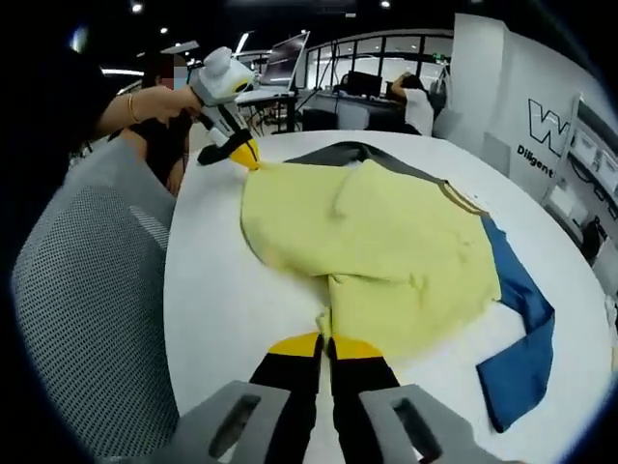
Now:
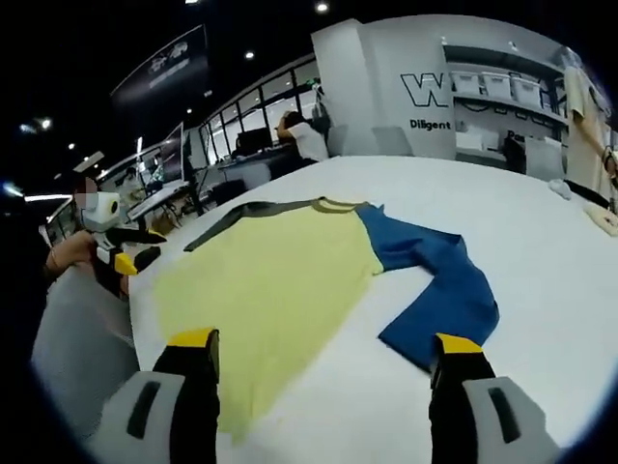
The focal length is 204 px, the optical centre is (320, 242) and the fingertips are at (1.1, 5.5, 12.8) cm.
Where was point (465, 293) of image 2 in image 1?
[536, 367]
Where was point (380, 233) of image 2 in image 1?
[503, 259]
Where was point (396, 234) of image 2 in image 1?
[513, 270]
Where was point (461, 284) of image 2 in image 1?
[537, 356]
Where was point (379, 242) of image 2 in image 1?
[501, 268]
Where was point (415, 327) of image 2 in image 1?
[500, 374]
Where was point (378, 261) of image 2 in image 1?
[499, 287]
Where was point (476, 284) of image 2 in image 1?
[545, 364]
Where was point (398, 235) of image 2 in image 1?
[515, 272]
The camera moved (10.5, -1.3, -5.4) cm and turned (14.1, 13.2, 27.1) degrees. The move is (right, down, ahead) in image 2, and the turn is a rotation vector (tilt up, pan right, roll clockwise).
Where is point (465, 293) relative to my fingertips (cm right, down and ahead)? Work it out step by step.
In image 1: (536, 367)
Lens distortion: too large to triangulate
Depth by eye ≈ 18.0 cm
Right of the camera ≈ 16.2 cm
Down from the camera ≈ 5.7 cm
Offset = (right, down, depth) − fingertips = (16.2, 5.7, 18.0) − (1.1, 5.5, 12.8) = (15.1, 0.2, 5.2) cm
Would the fingertips close on that exact spot? no
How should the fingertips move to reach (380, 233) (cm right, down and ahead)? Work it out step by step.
In image 1: (503, 259)
Lens distortion: too large to triangulate
Depth by eye ≈ 31.7 cm
Right of the camera ≈ 9.7 cm
Down from the camera ≈ -1.4 cm
Offset = (right, down, depth) − fingertips = (9.7, -1.4, 31.7) − (1.1, 5.5, 12.8) = (8.6, -6.9, 18.9) cm
Would the fingertips close on that exact spot? no
